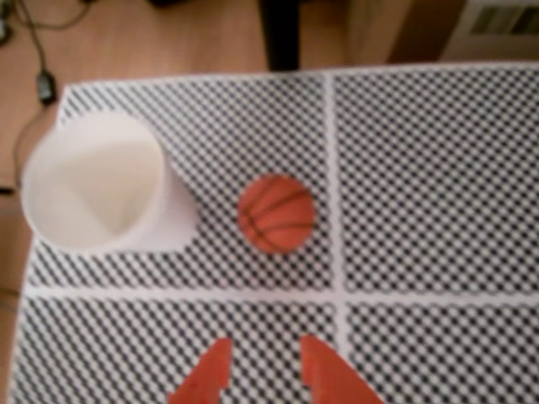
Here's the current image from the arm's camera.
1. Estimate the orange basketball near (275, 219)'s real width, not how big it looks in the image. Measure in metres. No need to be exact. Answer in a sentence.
The orange basketball near (275, 219) measures 0.05 m across.
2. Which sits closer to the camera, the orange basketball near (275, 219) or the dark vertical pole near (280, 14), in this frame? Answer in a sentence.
Looking at the orange basketball near (275, 219) and the dark vertical pole near (280, 14), what sits nearer the lens is the orange basketball.
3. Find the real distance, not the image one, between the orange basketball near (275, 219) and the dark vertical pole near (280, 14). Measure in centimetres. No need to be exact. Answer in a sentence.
The segment joining the orange basketball near (275, 219) and the dark vertical pole near (280, 14) has a length of 17 cm.
